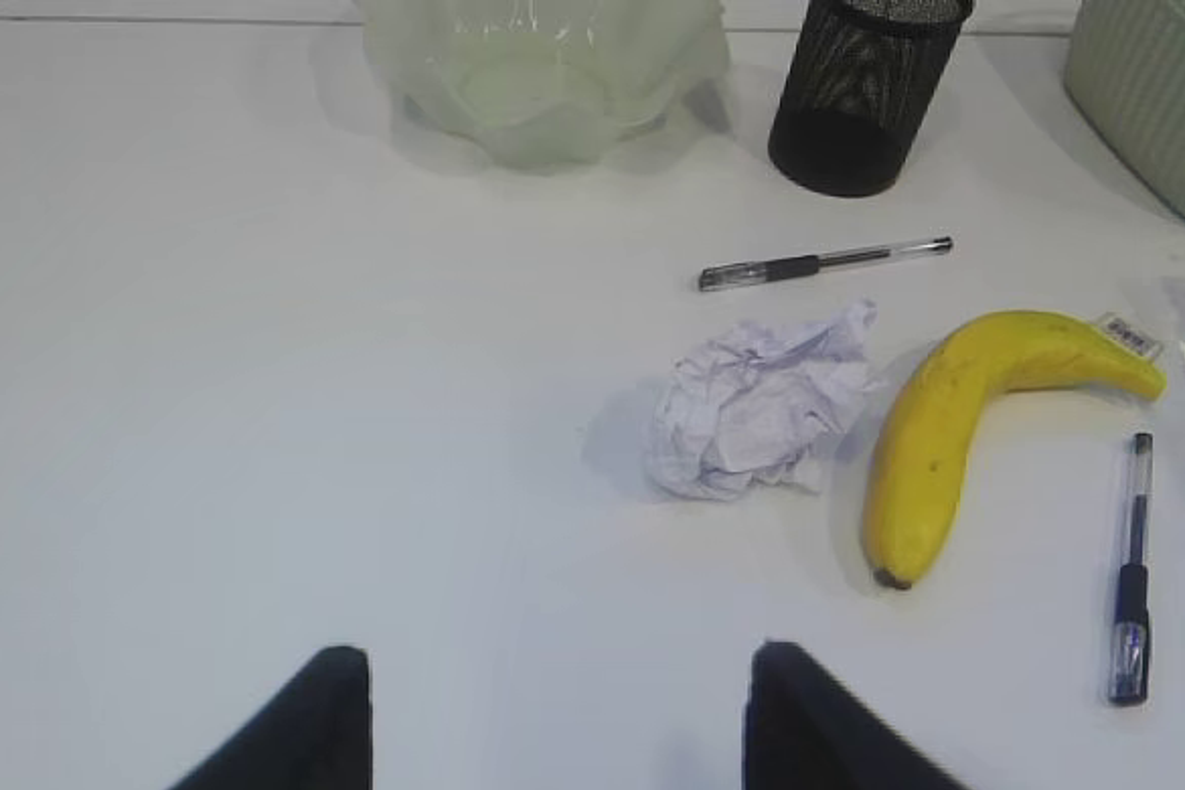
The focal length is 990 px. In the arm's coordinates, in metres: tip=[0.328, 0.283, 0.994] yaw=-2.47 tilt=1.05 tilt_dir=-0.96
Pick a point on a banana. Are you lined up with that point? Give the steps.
Banana: pixel (1013, 349)
Spot straight below the gripper: below the picture
Offset right in the picture: about 0.233 m
Offset up in the picture: about 0.274 m
Picture right, in the arm's axes = (cos(yaw), sin(yaw)) = (cos(-2.47), sin(-2.47)) = (-0.783, -0.622)
Picture up, in the arm's axes = (-sin(yaw), cos(yaw)) = (0.622, -0.783)
Move = offset right * picture right + offset up * picture up = 0.233 * (-0.783, -0.622) + 0.274 * (0.622, -0.783) = (-0.012, -0.359) m
Goal = tip + move = (0.328, 0.283) + (-0.012, -0.359) = (0.316, -0.076) m
Length of the move = sqrt((-0.012)^2 + (-0.359)^2) = 0.359 m
Lined up (within 0.02 m)? 0.359 >= 0.02, so no
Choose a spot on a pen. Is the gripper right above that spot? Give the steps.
Pen: pixel (1131, 647)
Spot straight below the gripper: below the picture
Offset right in the picture: about 0.254 m
Offset up in the picture: about 0.140 m
Picture right, in the arm's axes = (cos(yaw), sin(yaw)) = (cos(-2.47), sin(-2.47)) = (-0.783, -0.622)
Picture up, in the arm's axes = (-sin(yaw), cos(yaw)) = (0.622, -0.783)
Move = offset right * picture right + offset up * picture up = 0.254 * (-0.783, -0.622) + 0.140 * (0.622, -0.783) = (-0.112, -0.268) m
Goal = tip + move = (0.328, 0.283) + (-0.112, -0.268) = (0.216, 0.015) m
Length of the move = sqrt((-0.112)^2 + (-0.268)^2) = 0.290 m
Lined up (within 0.02 m)? 0.290 >= 0.02, so no
